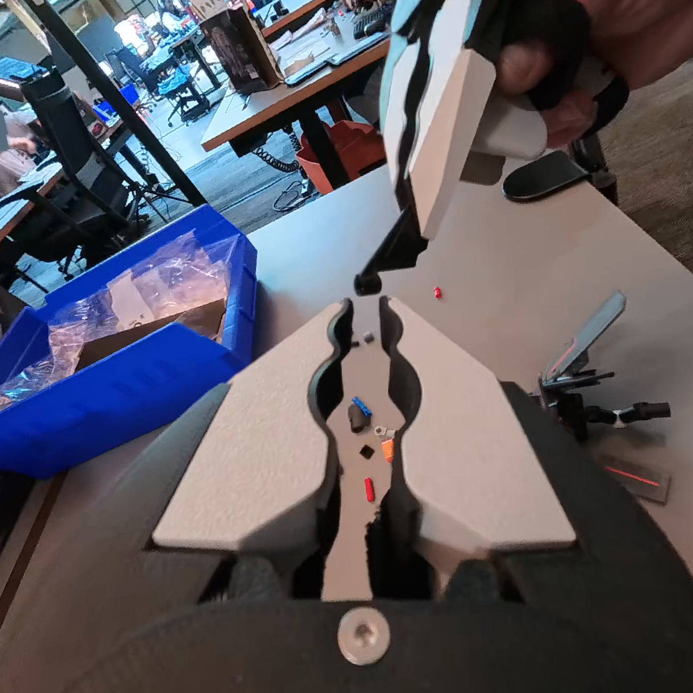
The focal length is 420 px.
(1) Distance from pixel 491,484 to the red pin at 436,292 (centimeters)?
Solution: 30.3
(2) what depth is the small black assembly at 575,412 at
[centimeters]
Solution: 22.2
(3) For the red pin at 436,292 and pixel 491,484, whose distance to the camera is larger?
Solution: red pin at 436,292
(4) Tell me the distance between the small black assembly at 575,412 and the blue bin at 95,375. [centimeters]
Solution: 35.7
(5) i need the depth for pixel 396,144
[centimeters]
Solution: 17.4
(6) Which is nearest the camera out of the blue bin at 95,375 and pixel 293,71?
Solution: blue bin at 95,375
